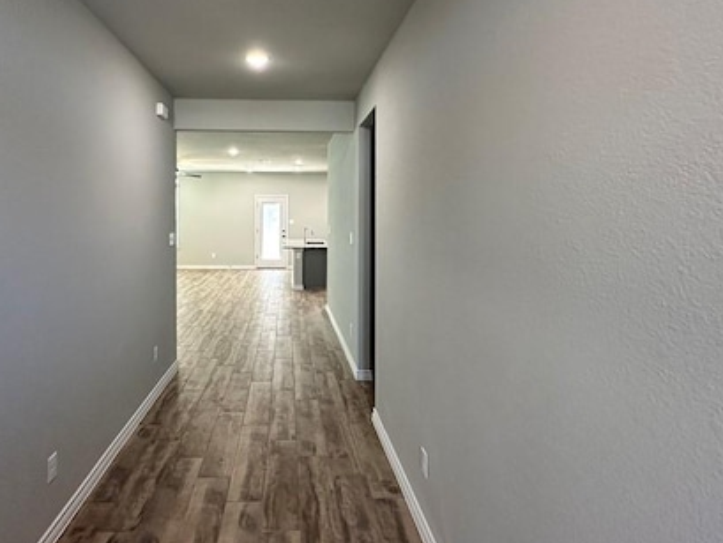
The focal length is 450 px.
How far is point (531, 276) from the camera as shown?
47.5 inches

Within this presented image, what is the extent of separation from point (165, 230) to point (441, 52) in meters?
2.77

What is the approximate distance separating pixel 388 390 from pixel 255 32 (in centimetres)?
223

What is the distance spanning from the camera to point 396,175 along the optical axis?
100 inches

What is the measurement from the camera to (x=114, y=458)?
2.58m

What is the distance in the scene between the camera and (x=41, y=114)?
1638 mm

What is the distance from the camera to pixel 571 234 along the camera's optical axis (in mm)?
1033

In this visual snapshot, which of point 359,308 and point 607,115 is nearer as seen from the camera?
point 607,115

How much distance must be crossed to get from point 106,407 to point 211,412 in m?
0.93

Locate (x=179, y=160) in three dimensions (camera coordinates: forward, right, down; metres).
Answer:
(8.33, -3.62, -2.20)

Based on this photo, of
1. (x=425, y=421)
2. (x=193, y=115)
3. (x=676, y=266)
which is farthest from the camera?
(x=193, y=115)

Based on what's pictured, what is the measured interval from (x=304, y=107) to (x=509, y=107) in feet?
10.2

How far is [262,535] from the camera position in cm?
212

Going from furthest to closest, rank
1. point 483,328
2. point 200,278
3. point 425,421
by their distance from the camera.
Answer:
point 200,278 > point 425,421 > point 483,328

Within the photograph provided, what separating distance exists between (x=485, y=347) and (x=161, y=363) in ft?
9.74

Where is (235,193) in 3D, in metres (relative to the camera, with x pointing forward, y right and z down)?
(11.16, -3.27, -2.03)

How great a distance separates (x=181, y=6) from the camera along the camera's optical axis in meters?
1.98

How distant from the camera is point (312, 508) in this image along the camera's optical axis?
233 cm

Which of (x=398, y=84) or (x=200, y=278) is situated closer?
(x=398, y=84)

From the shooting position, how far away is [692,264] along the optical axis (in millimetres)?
751

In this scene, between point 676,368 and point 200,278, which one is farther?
point 200,278

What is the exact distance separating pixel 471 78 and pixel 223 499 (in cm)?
222

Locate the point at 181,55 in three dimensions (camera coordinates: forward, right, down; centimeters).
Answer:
(266, -118, -140)
